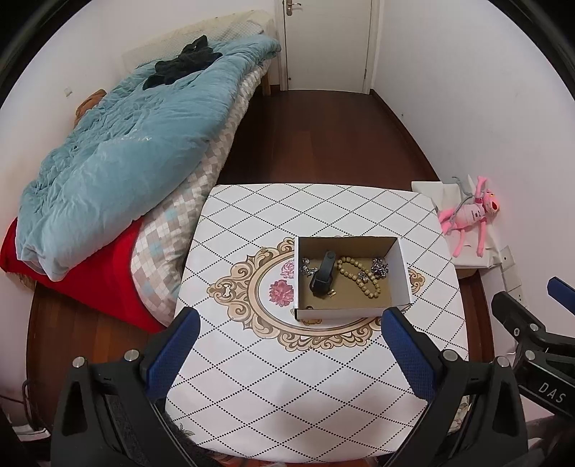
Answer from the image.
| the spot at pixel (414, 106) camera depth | 44.2 inches |
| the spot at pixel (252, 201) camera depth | 18.9 inches |
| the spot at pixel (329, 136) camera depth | 53.1 inches |
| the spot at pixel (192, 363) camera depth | 12.1 inches |
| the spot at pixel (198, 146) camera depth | 19.2 inches |
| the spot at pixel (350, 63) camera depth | 60.1 inches |
